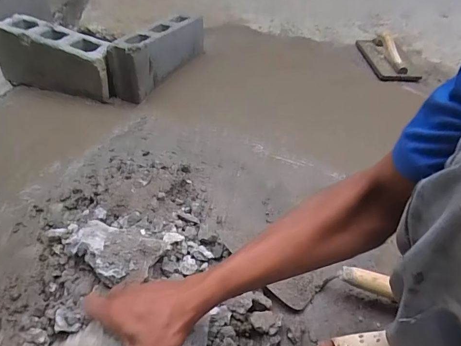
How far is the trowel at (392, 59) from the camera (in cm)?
118.6
